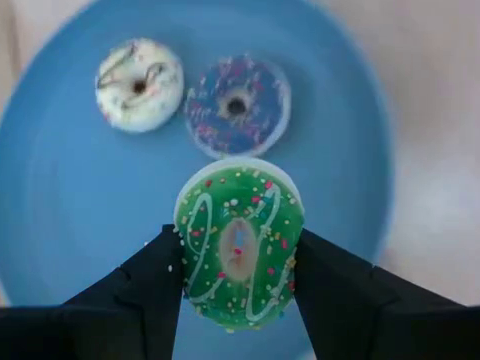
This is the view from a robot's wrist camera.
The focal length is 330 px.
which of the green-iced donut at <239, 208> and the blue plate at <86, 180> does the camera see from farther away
the blue plate
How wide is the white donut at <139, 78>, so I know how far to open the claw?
about 4.8 cm
